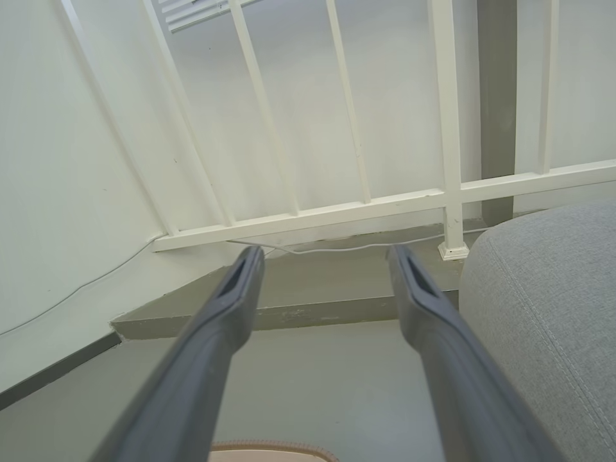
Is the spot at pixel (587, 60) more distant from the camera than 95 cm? Nope.
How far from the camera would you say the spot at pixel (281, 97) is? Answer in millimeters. It's about 897 mm away.
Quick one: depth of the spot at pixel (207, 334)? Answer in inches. Looks like 2.9 in.
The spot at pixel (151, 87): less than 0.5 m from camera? Nope.
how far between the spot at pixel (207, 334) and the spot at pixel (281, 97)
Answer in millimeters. 921 mm or so.
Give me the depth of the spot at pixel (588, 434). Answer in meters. Roughly 0.200 m from the viewpoint.
